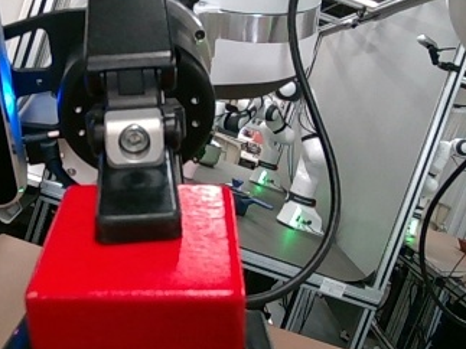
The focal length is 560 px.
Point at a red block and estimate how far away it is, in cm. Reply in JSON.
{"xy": [136, 323], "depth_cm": 12.6}
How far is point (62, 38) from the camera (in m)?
0.252
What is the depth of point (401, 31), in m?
2.534
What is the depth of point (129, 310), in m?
0.124
